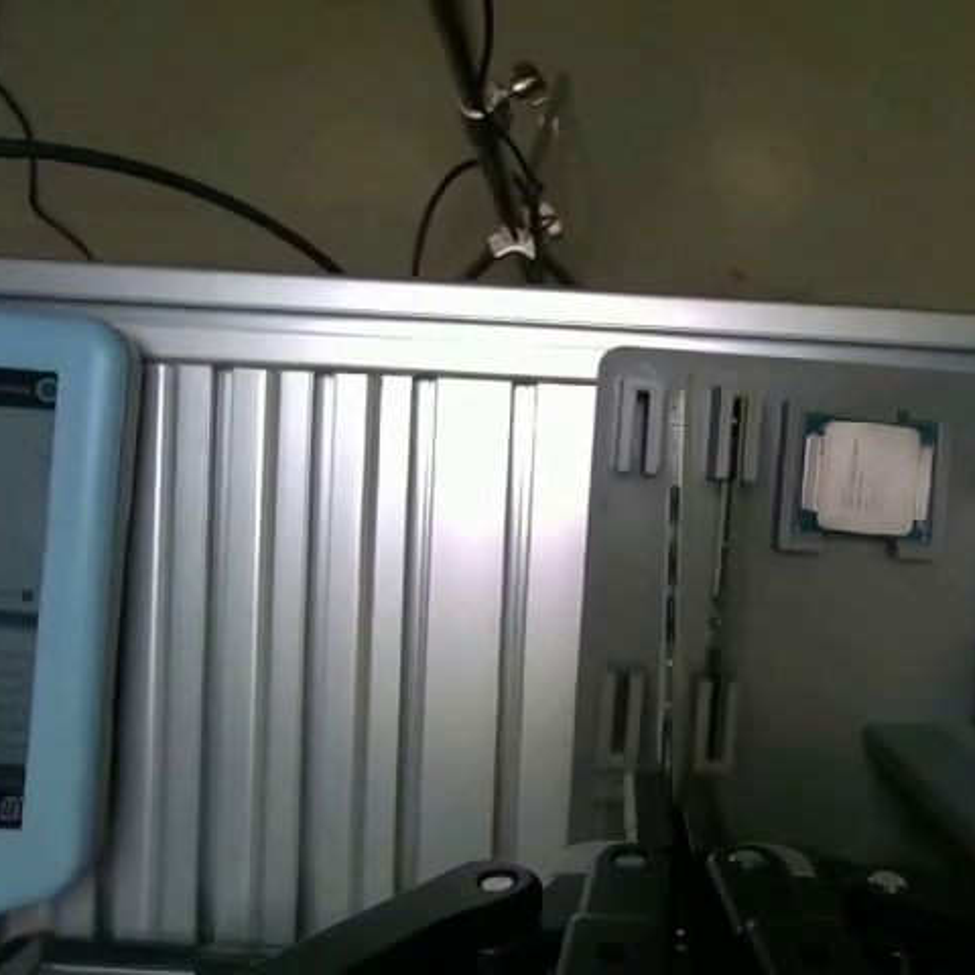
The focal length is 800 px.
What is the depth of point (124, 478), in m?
0.295
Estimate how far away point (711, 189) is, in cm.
117.5
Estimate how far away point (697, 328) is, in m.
0.322
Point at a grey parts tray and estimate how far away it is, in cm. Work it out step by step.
Location: (843, 630)
Edges: (821, 848), (854, 364)
Apparent size = √((854 − 821)² + (848 − 364)²) = 485 px
True size ≈ 19.5 cm
Depth = focal length × true size ÷ apparent size = 800 × 19.5 ÷ 485 = 32.2 cm
